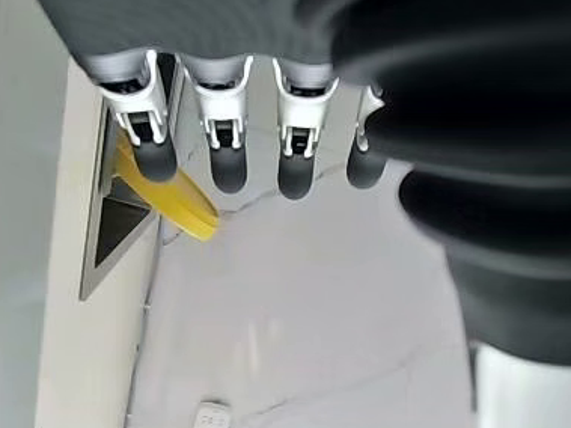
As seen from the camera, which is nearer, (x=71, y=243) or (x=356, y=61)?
(x=356, y=61)

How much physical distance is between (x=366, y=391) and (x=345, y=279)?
0.781 feet

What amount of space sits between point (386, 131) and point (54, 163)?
240 mm

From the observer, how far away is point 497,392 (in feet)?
0.272

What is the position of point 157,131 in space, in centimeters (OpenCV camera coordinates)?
(-4.4, -2.7, 16.9)

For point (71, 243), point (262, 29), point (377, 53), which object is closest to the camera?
point (377, 53)

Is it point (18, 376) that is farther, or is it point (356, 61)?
point (18, 376)

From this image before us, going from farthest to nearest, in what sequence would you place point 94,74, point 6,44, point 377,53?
1. point 6,44
2. point 94,74
3. point 377,53

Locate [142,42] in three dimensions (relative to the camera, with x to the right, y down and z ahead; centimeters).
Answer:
(-2.7, -3.1, 9.7)

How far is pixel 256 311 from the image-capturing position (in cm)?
84.9

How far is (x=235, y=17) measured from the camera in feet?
0.273

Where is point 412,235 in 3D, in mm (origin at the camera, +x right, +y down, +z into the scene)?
(224, 40, 838)

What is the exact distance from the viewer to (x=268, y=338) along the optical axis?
0.859 m

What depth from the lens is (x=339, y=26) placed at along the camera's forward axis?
7.0cm

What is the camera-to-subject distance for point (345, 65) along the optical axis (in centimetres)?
7.2

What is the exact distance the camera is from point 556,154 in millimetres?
52

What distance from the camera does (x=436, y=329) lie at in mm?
864

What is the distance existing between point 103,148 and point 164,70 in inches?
11.76

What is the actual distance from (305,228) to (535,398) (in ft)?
2.462

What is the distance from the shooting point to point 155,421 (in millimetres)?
875

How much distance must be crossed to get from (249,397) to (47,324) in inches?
25.89

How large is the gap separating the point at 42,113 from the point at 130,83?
0.489ft
